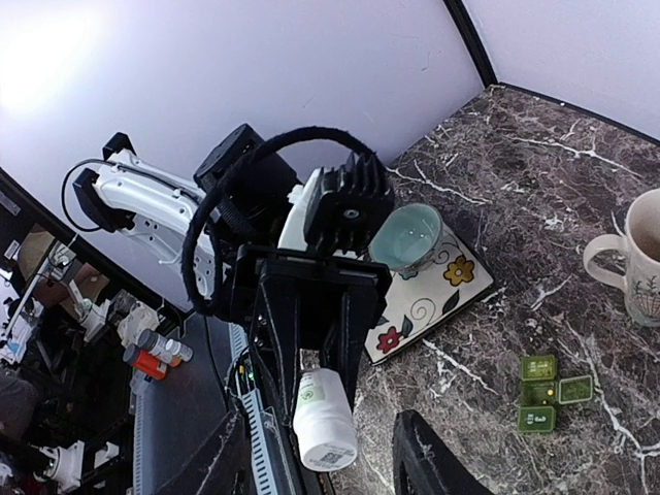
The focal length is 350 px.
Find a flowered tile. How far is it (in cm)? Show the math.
Pixel: (425, 298)
Edges: (366, 349), (472, 254)
Span in pixels = √((472 - 366)² + (349 - 254)²) = 142 px
True span ≈ 20.5 cm
Depth = focal length × true span / span in pixels = 350 × 20.5 / 142 = 50.5 cm
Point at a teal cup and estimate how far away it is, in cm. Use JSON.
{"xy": [406, 241], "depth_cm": 53.0}
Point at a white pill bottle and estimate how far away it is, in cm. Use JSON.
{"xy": [324, 428], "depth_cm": 13.8}
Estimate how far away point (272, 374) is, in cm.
19.4
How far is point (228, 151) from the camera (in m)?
0.25
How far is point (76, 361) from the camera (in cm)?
272.1
